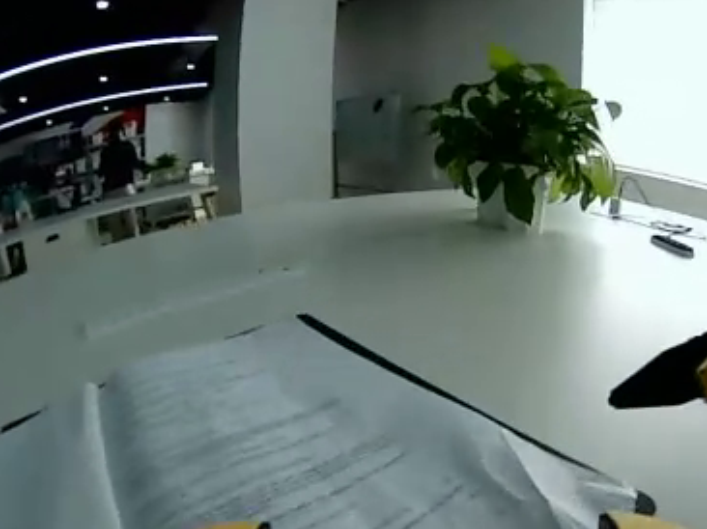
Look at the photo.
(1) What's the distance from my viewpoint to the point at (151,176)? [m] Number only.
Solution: 4.32
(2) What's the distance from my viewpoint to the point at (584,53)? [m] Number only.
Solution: 1.96
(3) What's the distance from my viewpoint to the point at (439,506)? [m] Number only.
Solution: 0.14
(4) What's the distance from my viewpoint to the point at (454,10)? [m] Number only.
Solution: 2.69
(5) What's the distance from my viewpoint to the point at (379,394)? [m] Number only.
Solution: 0.23
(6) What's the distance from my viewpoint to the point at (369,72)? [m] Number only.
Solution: 3.53
